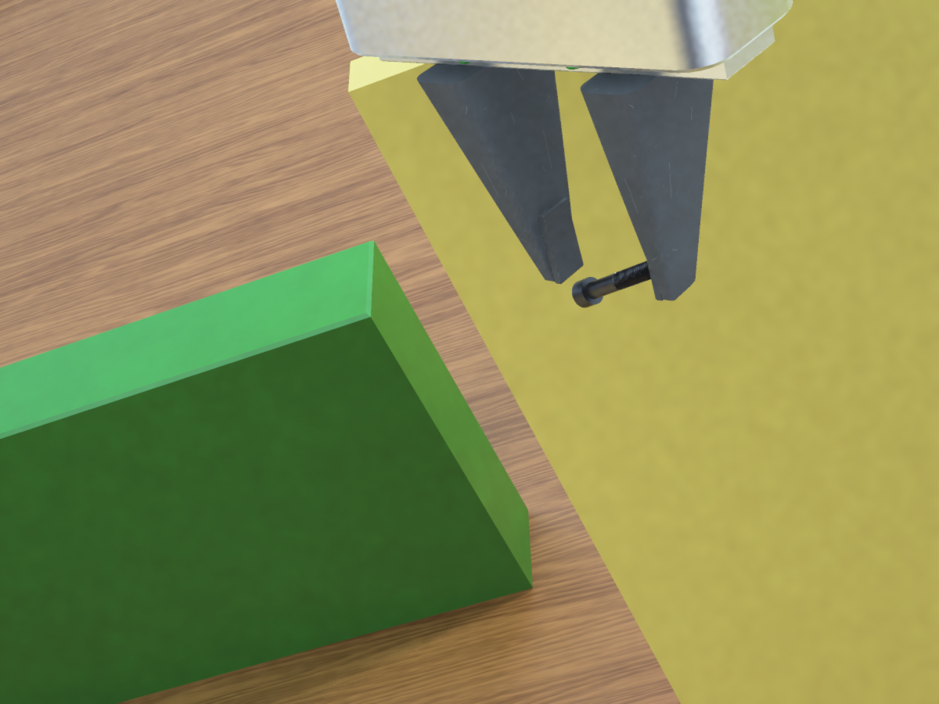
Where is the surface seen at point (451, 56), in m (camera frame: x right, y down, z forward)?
(-0.004, -0.072, 0.398)

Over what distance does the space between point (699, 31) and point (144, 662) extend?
1.850m

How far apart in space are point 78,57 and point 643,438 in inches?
124.88

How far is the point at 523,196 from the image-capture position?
0.428 metres

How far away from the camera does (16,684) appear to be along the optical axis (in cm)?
210.3

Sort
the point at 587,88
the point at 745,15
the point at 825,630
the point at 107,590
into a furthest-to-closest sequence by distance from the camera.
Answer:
the point at 107,590 → the point at 825,630 → the point at 587,88 → the point at 745,15

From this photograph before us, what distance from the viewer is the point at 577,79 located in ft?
1.852

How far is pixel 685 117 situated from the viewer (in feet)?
1.285

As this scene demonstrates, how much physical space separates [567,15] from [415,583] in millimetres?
1659

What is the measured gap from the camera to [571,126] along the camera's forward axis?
577mm

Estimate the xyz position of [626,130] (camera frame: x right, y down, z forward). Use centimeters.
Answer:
(3.6, -5.1, 37.8)

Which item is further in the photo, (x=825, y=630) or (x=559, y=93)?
(x=825, y=630)

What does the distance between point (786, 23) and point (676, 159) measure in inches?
7.02

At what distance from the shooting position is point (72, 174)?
324.7 centimetres

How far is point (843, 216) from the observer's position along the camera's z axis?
606mm

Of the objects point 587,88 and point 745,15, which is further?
point 587,88

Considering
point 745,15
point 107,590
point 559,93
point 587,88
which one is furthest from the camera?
point 107,590

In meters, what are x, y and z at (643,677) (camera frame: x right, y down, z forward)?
(0.196, 0.368, 1.839)

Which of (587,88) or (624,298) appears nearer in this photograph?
(587,88)

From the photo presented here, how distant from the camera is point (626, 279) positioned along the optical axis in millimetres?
429

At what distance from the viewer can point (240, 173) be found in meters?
2.988

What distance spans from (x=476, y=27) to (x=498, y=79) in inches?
1.10

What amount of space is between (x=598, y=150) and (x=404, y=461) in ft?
4.197
